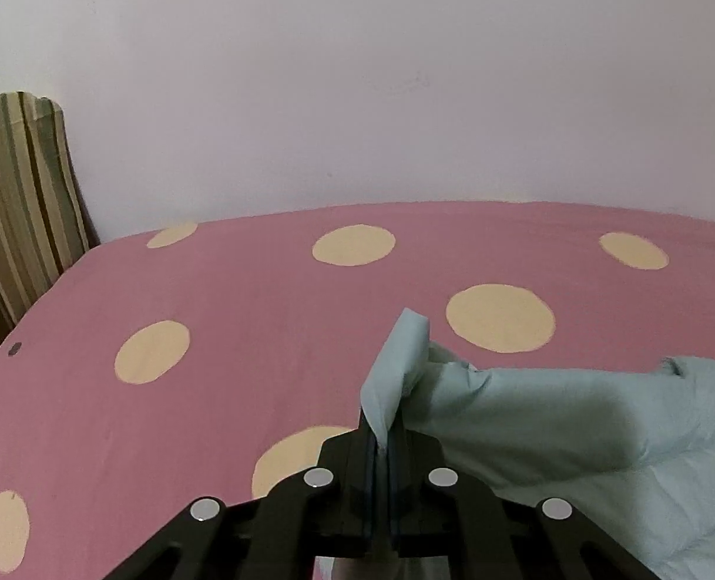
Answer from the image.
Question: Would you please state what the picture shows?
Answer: A black gripper is pinching a pale blue padded fabric item above a pink cloth with yellow spots, with a pale wall behind and a striped fabric item at the left.

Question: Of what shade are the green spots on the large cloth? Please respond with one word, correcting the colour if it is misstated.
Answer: Yellow

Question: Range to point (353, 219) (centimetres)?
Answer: 53.6 cm

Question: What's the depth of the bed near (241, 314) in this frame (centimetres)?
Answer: 39.3 cm

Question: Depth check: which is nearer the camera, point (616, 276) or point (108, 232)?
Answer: point (616, 276)

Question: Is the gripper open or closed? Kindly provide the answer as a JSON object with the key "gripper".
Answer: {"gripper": "closed"}

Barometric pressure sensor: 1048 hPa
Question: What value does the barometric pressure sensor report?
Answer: The barometric pressure sensor reports 1048 hPa.

